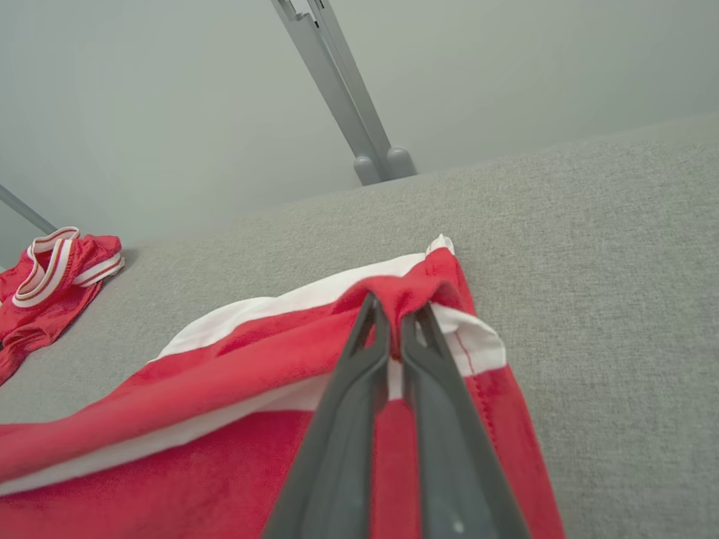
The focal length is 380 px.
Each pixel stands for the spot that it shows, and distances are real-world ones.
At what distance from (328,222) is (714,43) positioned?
0.510m

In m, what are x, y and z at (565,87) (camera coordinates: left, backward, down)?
(-0.284, -0.507, -0.250)

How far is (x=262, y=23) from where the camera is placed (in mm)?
549

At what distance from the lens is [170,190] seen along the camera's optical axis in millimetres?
889

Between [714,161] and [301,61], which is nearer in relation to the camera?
[714,161]

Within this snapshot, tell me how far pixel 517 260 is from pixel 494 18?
1.301ft

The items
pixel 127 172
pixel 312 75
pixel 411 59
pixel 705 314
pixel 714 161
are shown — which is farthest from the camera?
pixel 127 172

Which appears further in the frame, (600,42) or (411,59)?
(411,59)

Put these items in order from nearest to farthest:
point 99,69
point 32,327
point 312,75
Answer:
1. point 32,327
2. point 312,75
3. point 99,69

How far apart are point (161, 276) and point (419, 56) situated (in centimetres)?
43.9

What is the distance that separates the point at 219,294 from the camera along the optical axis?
345 mm

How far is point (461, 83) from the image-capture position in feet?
1.783

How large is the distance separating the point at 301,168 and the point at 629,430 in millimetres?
682

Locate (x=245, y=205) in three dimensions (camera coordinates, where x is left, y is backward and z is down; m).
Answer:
(0.249, -0.863, -0.141)

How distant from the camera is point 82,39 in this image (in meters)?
0.638

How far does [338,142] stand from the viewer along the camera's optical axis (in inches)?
26.69

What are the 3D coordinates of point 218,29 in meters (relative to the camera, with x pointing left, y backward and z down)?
(0.208, -0.572, -0.355)

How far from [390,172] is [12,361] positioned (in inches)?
23.31

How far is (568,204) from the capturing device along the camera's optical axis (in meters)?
0.249

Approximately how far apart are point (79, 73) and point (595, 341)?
2.919ft

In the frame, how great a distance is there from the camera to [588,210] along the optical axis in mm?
237

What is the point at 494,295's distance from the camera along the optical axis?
0.731ft
